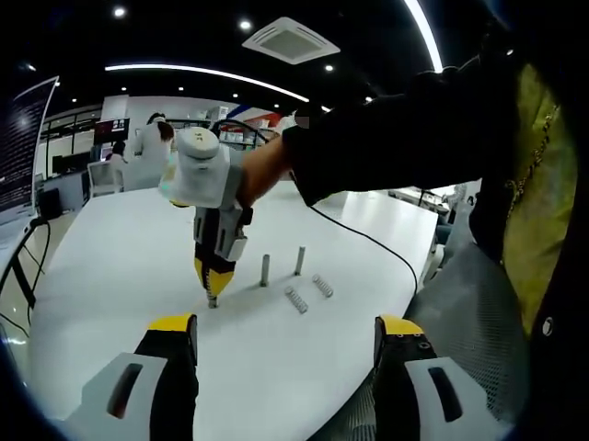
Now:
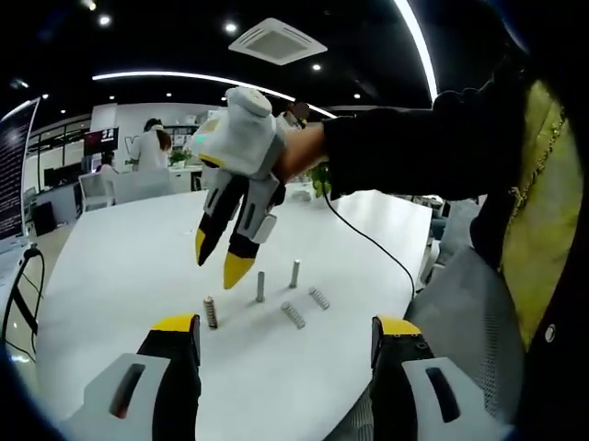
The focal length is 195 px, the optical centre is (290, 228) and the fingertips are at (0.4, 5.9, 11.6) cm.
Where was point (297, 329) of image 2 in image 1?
[300, 314]
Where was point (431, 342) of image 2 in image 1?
[433, 341]
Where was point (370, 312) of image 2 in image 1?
[373, 303]
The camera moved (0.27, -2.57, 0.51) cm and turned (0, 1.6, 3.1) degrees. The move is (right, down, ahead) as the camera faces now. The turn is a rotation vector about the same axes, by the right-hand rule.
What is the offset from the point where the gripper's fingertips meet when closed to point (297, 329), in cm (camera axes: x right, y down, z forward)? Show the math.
Same point in image 1: (300, 314)
Lens distortion: too large to triangulate
Depth by eye ≈ 26.8 cm
Right of the camera ≈ 1.1 cm
Down from the camera ≈ 15.3 cm
From the fingertips = (right, down, depth) - fingertips = (1.1, 15.3, 26.8) - (0.4, 5.9, 11.6) = (0.7, 9.4, 15.2) cm
Between the fingers? no
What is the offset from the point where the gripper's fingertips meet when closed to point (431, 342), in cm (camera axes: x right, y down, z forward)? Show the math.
Same point in image 1: (433, 341)
Lens distortion: too large to triangulate
Depth by eye ≈ 19.3 cm
Right of the camera ≈ 20.8 cm
Down from the camera ≈ 16.8 cm
From the fingertips = (right, down, depth) - fingertips = (20.8, 16.8, 19.3) - (0.4, 5.9, 11.6) = (20.4, 10.9, 7.7) cm
Between the fingers? no
